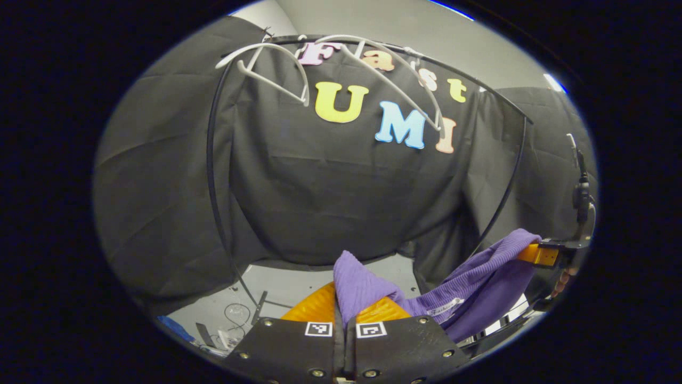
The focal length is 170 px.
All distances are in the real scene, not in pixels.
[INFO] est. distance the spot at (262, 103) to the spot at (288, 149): 38.0 centimeters
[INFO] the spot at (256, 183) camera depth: 92.9 centimeters
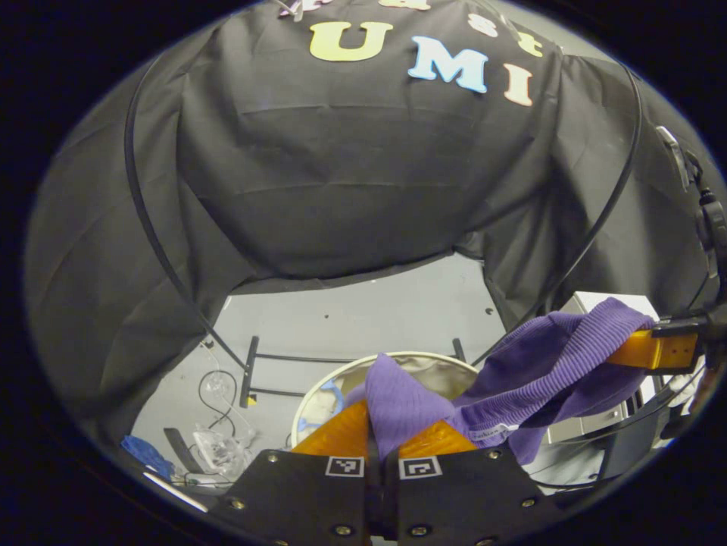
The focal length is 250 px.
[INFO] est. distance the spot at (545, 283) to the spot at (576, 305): 62.5 centimeters
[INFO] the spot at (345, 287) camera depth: 110.4 centimeters
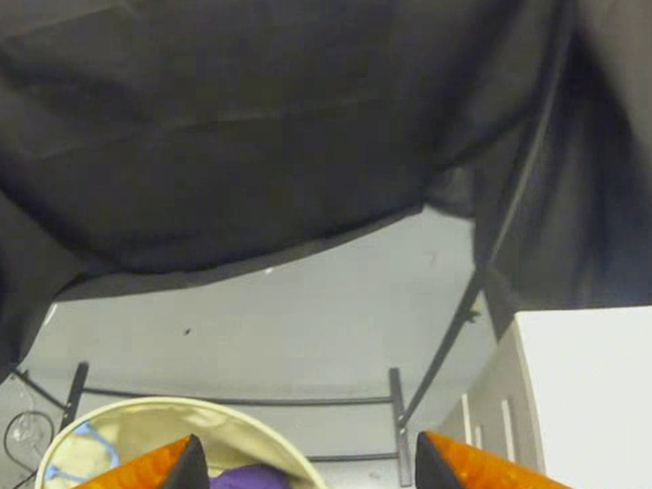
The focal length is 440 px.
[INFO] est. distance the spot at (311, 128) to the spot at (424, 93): 33.1 centimeters
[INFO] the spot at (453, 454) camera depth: 12.7 centimeters
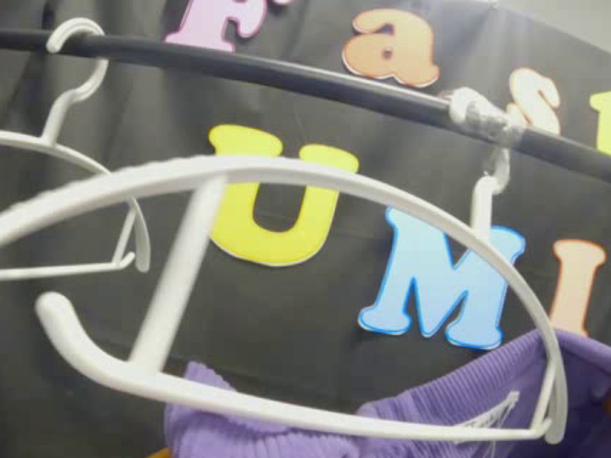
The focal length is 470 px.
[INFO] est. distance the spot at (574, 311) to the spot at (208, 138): 108.3 centimeters
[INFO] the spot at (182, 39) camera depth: 103.0 centimeters
